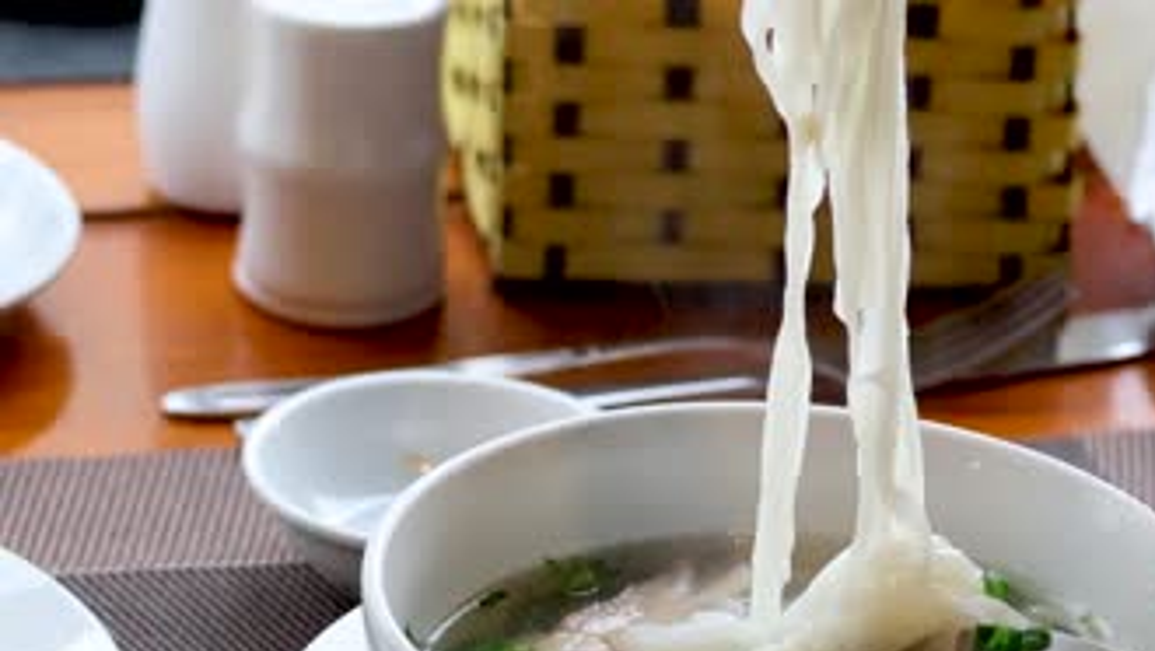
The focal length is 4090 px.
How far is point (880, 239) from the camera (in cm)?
86.5
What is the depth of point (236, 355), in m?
1.089
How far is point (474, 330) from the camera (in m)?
1.116
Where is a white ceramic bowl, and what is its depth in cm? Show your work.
Pixel: (376, 449)
Edge pixels: (260, 498), (572, 397)
Apparent size = √((572 − 260)² + (498 − 397)²) = 328 px
Physical size ≈ 8.2 cm
Distance from the camera = focal length × physical size / apparent size = 4090 × 8.2 / 328 = 102.2 cm
